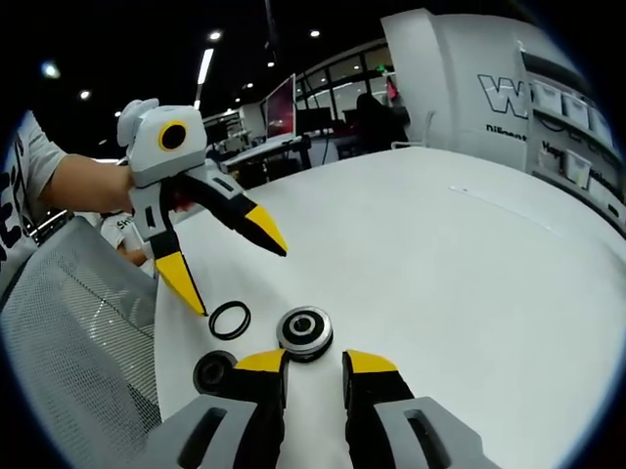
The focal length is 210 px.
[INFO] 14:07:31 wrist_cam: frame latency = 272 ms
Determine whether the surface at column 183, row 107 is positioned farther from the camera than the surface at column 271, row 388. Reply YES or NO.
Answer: YES
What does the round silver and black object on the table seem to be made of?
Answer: Metal, with black parts
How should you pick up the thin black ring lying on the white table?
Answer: Grip it gently by its rim so that it doesn't bend or slip away.
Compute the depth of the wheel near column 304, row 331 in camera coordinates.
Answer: By my estimate, the wheel near column 304, row 331 is 13.7 centimetres from the camera.
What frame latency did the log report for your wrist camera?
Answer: 272 ms
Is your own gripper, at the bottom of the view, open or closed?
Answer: It is open, with a gap between its yellow-tipped fingers.
